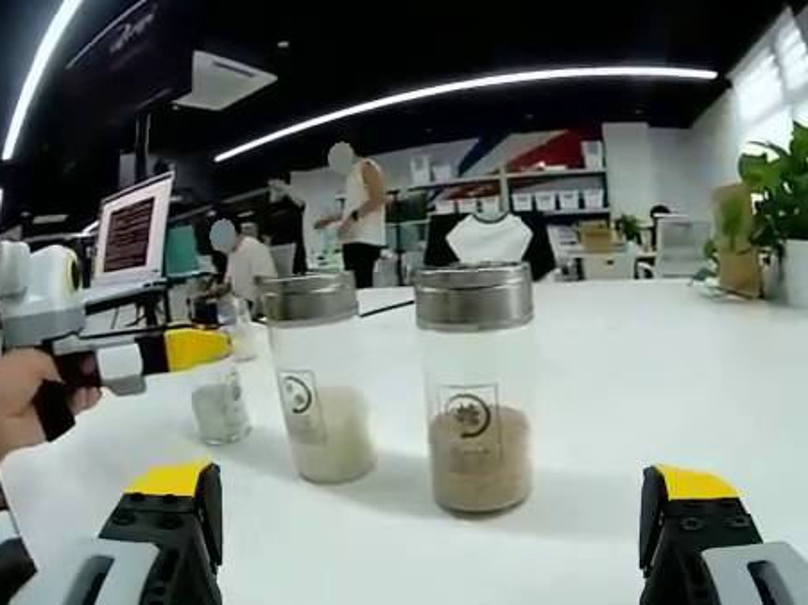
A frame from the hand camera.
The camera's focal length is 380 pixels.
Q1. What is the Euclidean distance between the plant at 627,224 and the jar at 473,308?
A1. 3.18 m

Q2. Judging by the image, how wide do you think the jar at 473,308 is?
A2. 0.05 m

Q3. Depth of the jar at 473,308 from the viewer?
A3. 0.15 m

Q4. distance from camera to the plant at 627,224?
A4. 2.81 m

